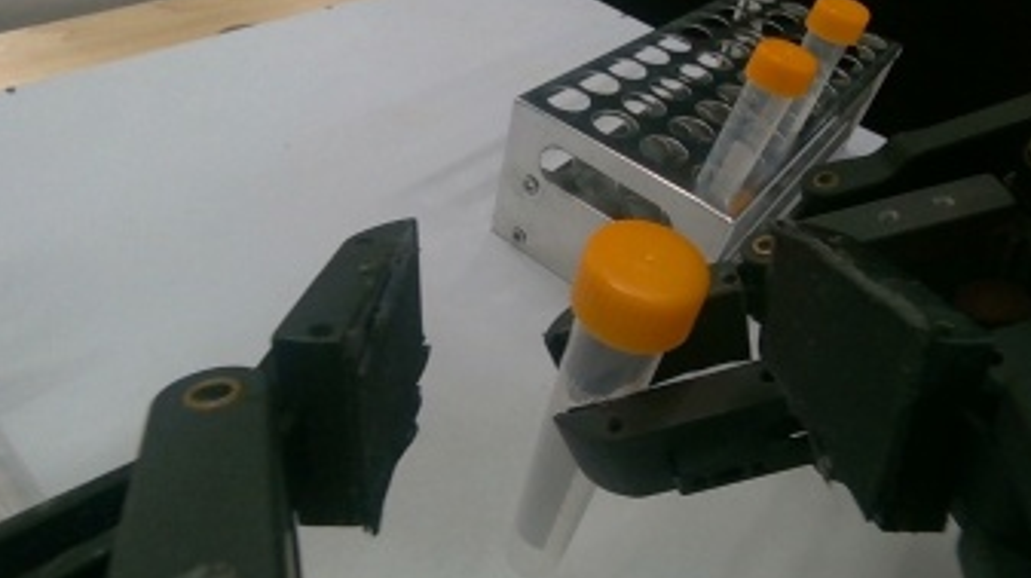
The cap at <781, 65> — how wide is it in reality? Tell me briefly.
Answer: Width-wise, the cap at <781, 65> comes in at 21 mm.
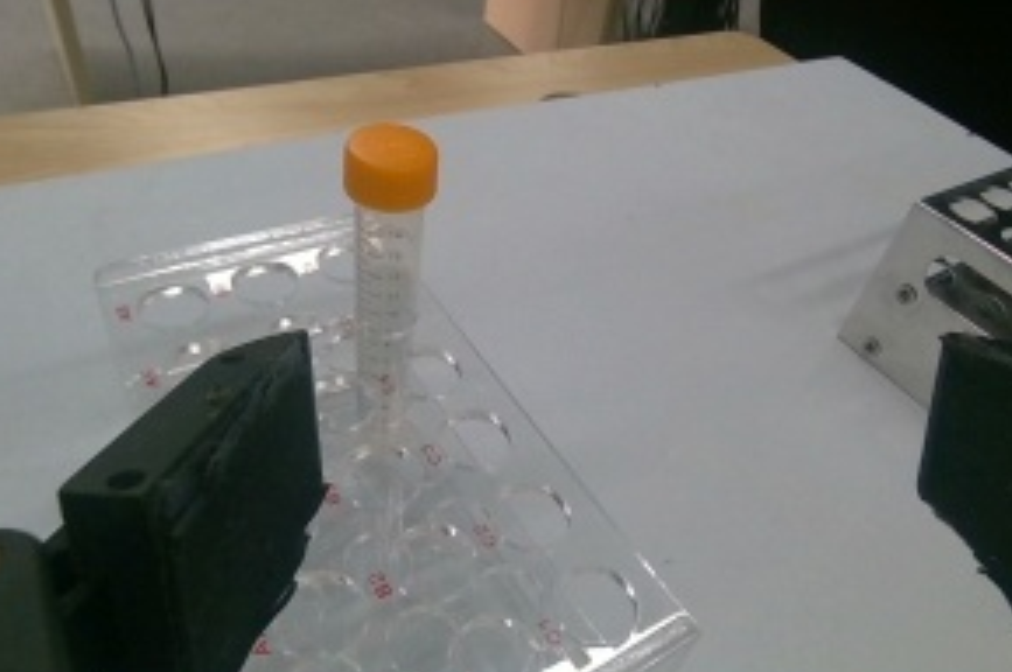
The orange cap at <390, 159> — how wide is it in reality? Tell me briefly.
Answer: Width-wise, the orange cap at <390, 159> comes in at 20 mm.
